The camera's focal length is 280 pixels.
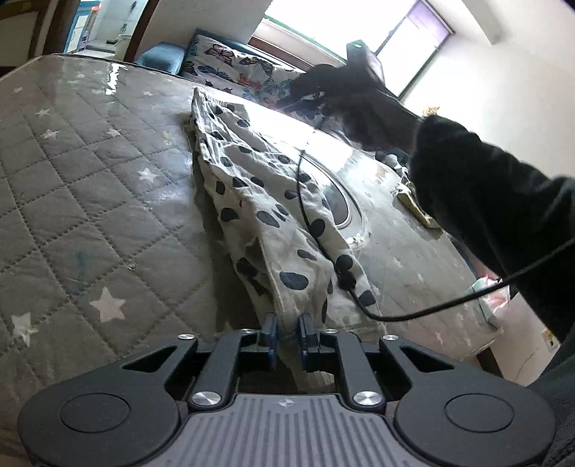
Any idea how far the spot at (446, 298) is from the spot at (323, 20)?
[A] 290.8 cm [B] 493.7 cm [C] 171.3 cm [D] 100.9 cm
A
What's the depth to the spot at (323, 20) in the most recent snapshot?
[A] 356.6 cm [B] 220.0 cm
B
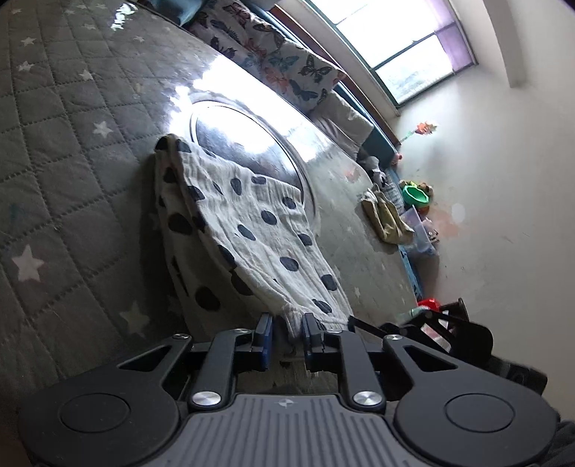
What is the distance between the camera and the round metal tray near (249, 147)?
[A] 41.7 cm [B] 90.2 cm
A
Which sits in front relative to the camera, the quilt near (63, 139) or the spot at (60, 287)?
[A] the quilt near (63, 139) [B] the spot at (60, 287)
B
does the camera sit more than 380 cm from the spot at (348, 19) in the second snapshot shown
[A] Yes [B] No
B
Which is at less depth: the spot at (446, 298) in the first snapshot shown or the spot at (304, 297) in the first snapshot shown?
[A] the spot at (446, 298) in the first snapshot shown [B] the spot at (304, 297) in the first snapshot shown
B
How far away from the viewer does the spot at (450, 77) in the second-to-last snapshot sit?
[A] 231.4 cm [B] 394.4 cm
A
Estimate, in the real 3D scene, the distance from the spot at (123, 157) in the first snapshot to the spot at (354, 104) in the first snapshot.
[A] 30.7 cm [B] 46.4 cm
A
